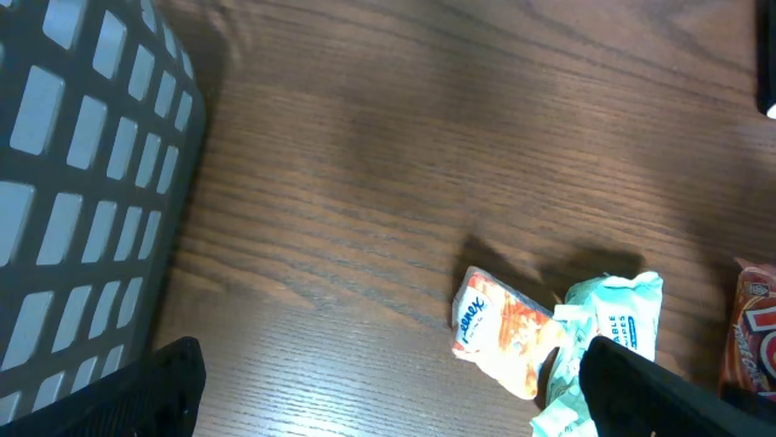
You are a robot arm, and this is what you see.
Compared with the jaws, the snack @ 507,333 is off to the right.
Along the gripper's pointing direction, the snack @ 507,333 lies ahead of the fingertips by 4 in.
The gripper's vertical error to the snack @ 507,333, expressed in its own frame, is 3 in down.
